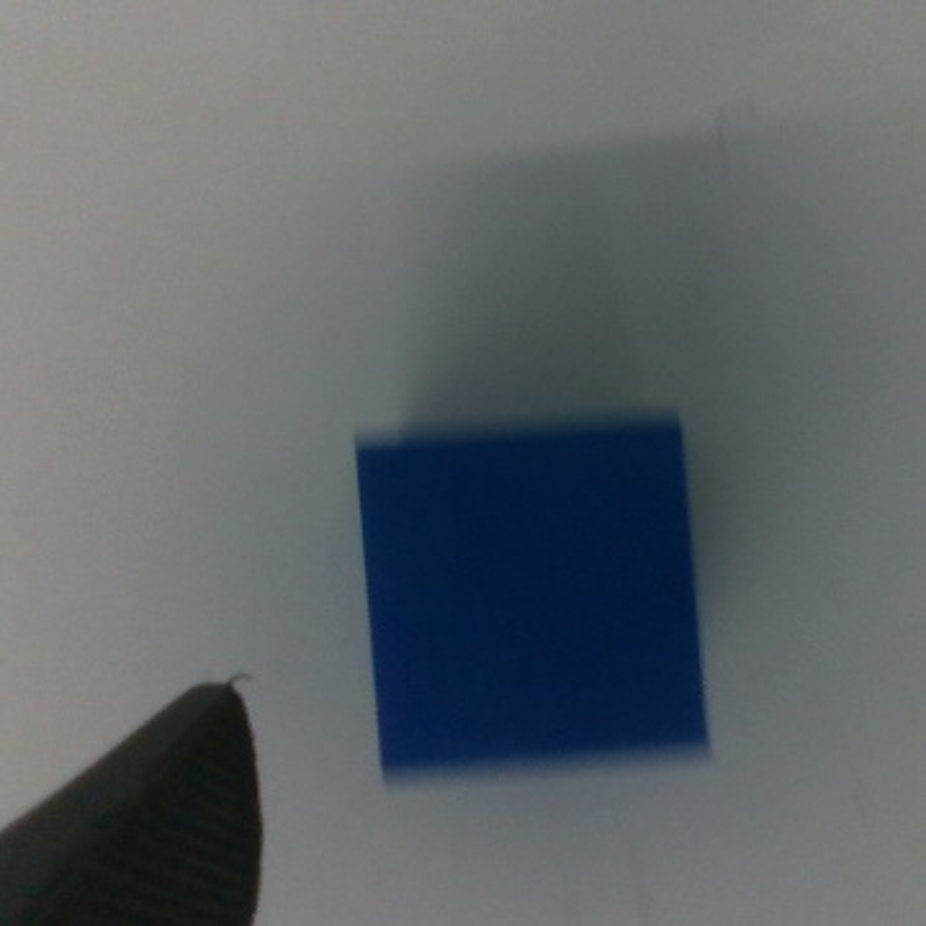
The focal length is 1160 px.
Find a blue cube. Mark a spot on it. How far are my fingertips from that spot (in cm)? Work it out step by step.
Where the fingertips would meet: at (609, 766), depth ≈ 11.9 cm
Blue cube: at (531, 598), depth ≈ 18.2 cm
Ahead = object depth − fingertip depth = 18.2 − 11.9 = 6.3 cm
Right of the fingertips ≈ -1.0 cm
Down from the fingertips ≈ -1.0 cm
Straight-line distance = √(ahead² + right² + down²) = √(6.3² + (-1.0)² + (-1.0)²) = 6.5 cm
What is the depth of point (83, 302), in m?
0.222
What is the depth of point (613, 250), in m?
0.224
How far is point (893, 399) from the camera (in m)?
0.225
